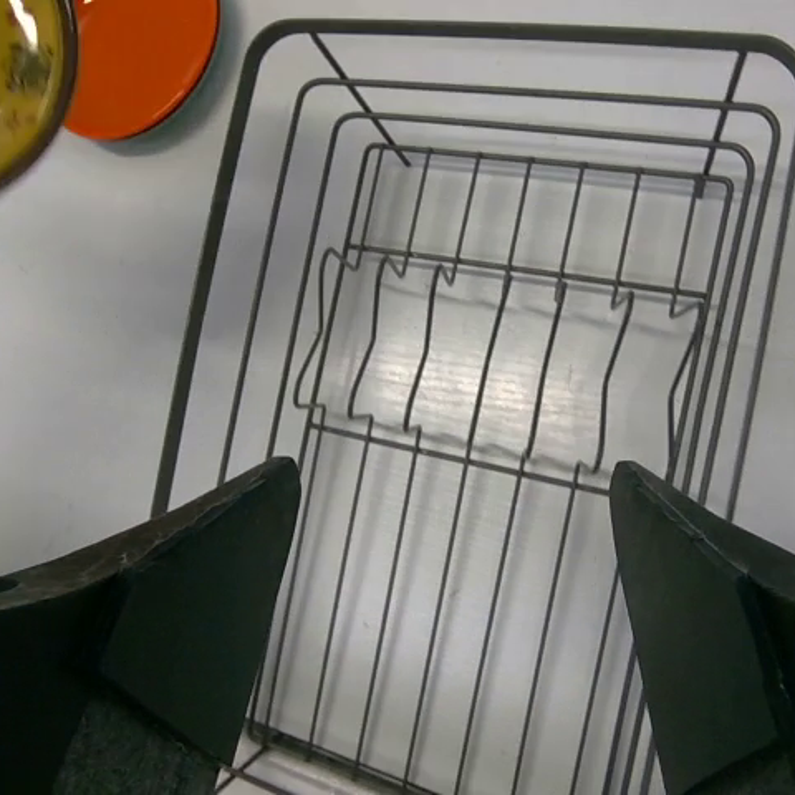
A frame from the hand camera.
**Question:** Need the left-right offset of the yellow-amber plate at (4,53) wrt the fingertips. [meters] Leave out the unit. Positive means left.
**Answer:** 0.182

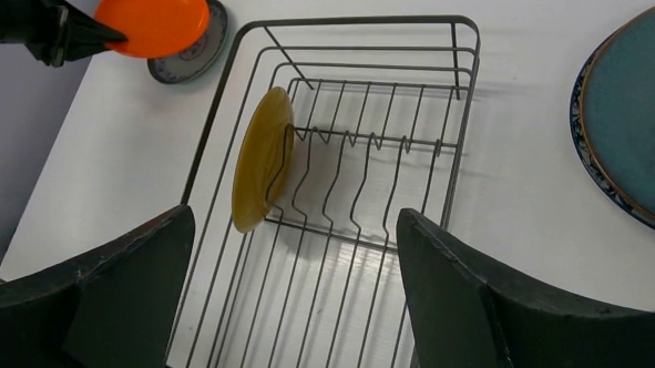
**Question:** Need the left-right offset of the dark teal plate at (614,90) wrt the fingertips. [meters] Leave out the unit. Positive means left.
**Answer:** -0.249

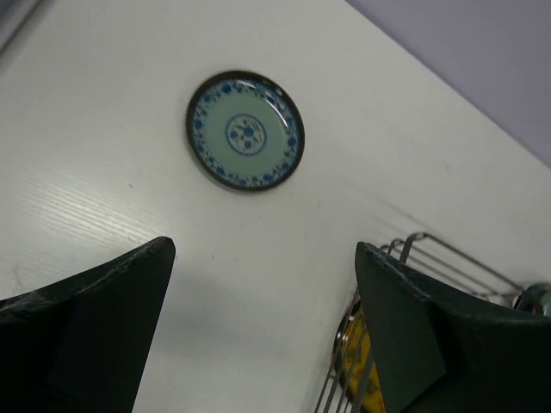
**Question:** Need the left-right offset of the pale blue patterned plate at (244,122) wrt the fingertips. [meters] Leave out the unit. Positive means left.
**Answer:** 0.035

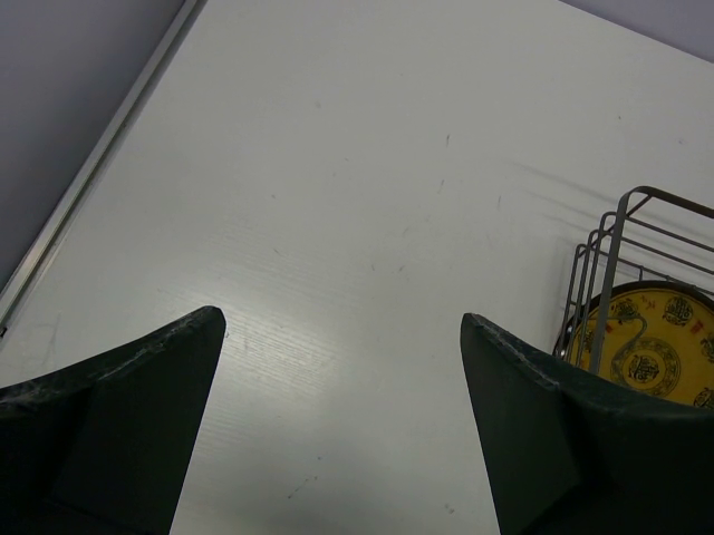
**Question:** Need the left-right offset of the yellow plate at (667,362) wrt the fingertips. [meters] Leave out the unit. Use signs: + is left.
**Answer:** -0.248

